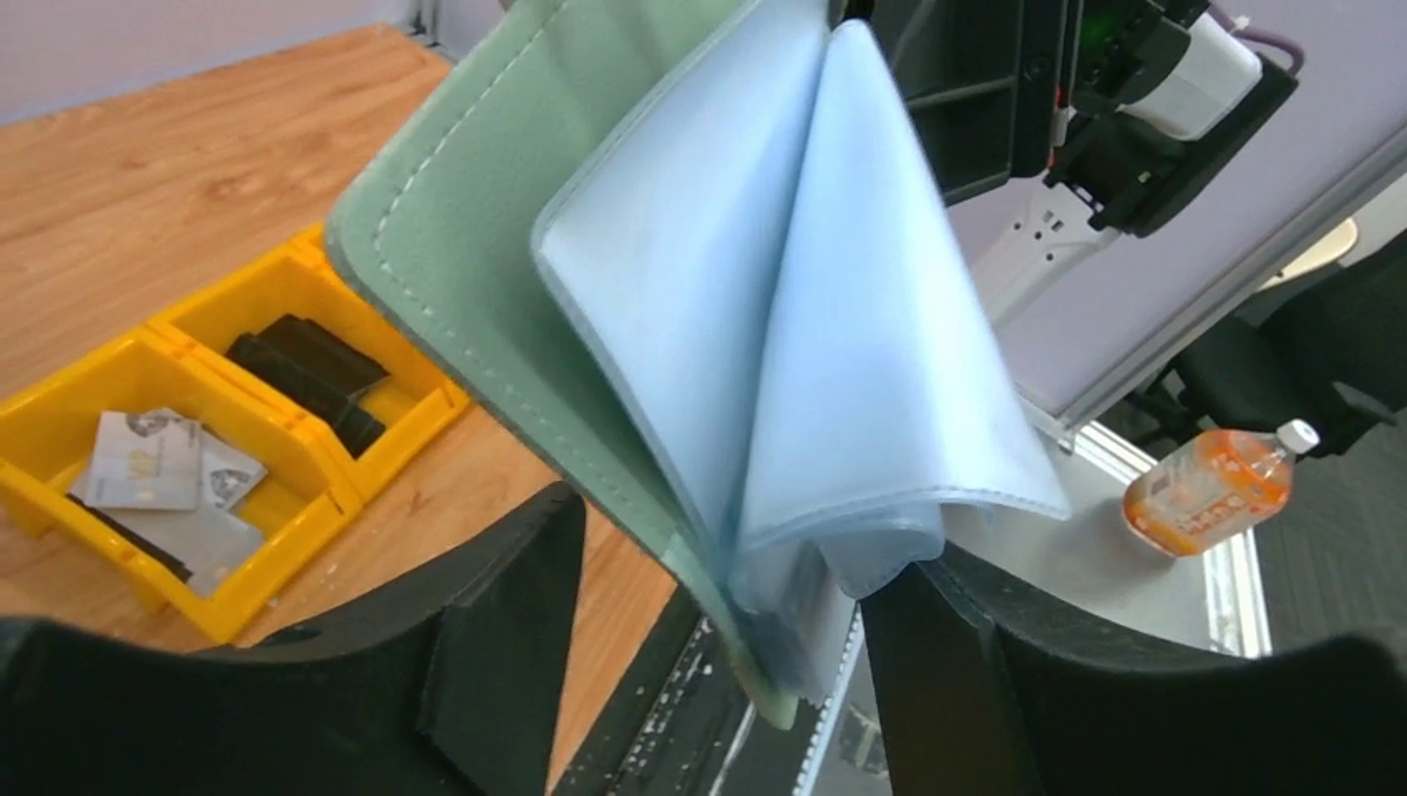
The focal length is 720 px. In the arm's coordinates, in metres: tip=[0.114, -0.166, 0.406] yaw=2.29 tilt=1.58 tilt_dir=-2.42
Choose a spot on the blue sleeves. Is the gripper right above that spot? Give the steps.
Blue sleeves: pixel (778, 317)
Spot straight below the gripper: (712, 494)
Gap right in the image: about -0.008 m (measured in the arm's xy plane; from this camera angle, the point appears right of the landing spot)
Gap up in the image: about -0.002 m
Image right, in the arm's axes = (cos(yaw), sin(yaw)) = (cos(2.29), sin(2.29)) = (-0.659, 0.752)
Image up, in the arm's axes = (-sin(yaw), cos(yaw)) = (-0.752, -0.659)
Move = gap right * image right + gap up * image up = -0.008 * (-0.659, 0.752) + (-0.002) * (-0.752, -0.659) = (0.007, -0.005) m
Target = tip + move = (0.114, -0.166) + (0.007, -0.005) = (0.121, -0.171) m
Distance to move = sqrt(0.007^2 + (-0.005)^2) = 0.009 m
Lined up (within 0.02 m)? 0.009 < 0.02, so yes
